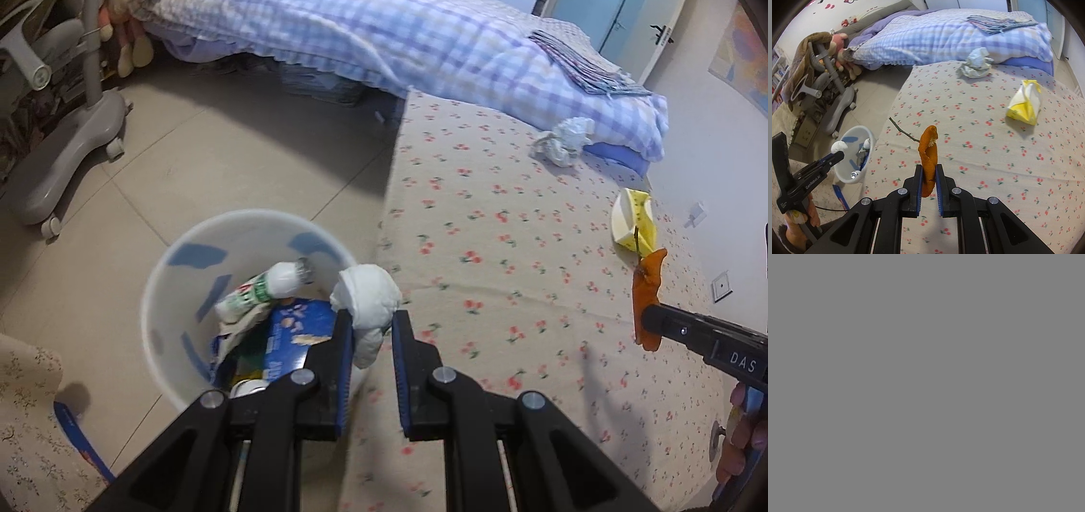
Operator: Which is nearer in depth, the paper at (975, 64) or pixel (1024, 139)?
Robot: Pixel (1024, 139)
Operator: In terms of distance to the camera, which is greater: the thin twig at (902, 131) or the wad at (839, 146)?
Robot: The thin twig
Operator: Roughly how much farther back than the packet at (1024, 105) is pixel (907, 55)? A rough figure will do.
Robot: Approx. 13 inches
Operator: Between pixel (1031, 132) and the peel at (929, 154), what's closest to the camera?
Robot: The peel at (929, 154)
